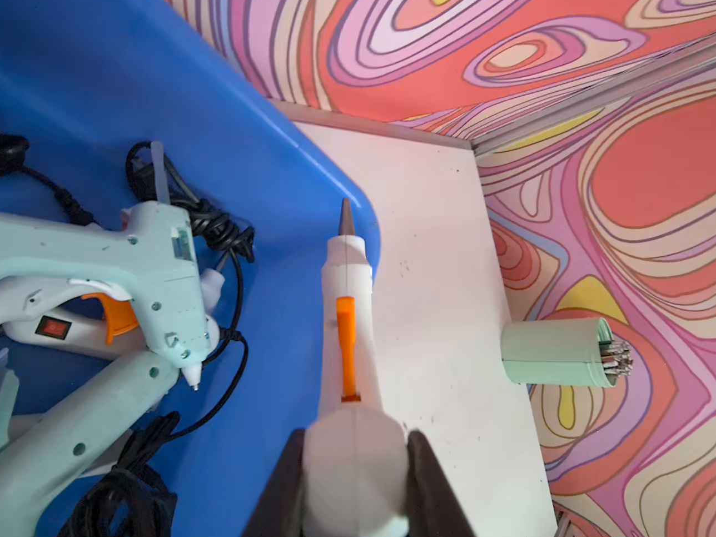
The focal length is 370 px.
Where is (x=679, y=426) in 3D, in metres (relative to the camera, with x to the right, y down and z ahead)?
(0.532, 0.243, 0.645)

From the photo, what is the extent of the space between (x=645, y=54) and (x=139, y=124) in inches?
27.44

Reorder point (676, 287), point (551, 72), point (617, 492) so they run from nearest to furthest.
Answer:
point (551, 72), point (676, 287), point (617, 492)

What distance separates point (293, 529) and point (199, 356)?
0.195 metres

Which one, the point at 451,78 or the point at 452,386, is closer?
the point at 451,78

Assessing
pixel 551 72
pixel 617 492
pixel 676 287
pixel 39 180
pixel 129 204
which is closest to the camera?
pixel 39 180

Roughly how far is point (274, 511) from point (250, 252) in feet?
0.894

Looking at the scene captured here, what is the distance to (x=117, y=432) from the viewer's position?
0.717 feet

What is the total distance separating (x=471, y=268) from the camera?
0.671 meters

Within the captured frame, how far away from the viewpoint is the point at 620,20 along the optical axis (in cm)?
45.1

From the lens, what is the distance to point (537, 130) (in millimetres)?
727

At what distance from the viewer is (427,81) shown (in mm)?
495

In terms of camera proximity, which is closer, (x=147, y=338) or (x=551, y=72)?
(x=147, y=338)

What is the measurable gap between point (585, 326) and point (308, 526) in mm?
666

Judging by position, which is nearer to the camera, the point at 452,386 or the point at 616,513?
the point at 452,386

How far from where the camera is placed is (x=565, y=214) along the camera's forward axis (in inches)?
28.25

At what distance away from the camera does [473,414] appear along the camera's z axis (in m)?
0.598

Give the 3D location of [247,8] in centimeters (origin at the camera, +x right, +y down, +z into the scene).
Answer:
(-9.1, -20.1, 29.2)

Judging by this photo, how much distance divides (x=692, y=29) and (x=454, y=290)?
19.05 inches

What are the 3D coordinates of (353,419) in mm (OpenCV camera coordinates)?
(-1, 32, 87)

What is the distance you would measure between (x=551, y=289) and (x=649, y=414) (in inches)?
9.66

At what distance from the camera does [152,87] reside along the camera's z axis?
0.229m

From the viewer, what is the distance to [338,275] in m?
0.138
